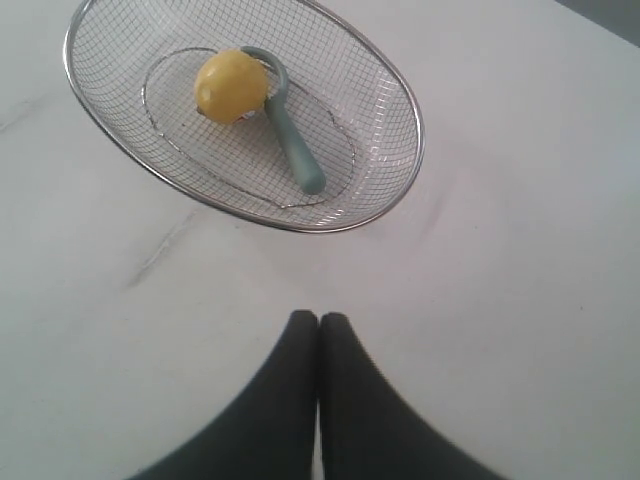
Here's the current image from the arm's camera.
The camera sees the spot at pixel (212,174) at a depth of 44 cm.
Relative to the camera, the spot at pixel (639,162) is deeper than the spot at pixel (399,261) by 8 cm.
In this image, the depth of the spot at pixel (54,208) is roughly 41 cm.
From where the picture was taken, the spot at pixel (430,66) is about 53 cm away.
In this image, the depth of the spot at pixel (314,171) is roughly 43 cm.
The spot at pixel (148,371) lies at roughly 38 cm from the camera.
